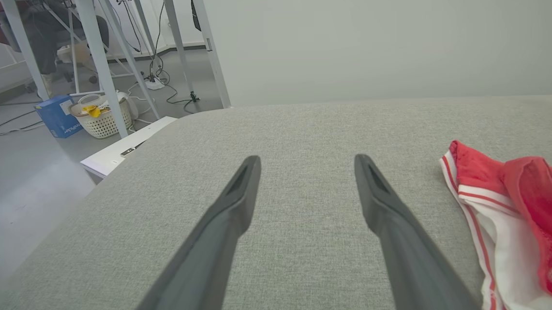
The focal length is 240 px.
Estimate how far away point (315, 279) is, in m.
0.174
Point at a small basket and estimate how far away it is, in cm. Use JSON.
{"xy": [99, 125], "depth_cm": 104.7}
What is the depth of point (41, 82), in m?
1.122
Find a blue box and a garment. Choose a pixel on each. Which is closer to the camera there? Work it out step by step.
Blue box: pixel (63, 124), depth ~ 112.2 cm
Garment: pixel (533, 205), depth ~ 15.9 cm
Depths: 15.9 < 112.2
Answer: garment
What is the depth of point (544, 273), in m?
0.130
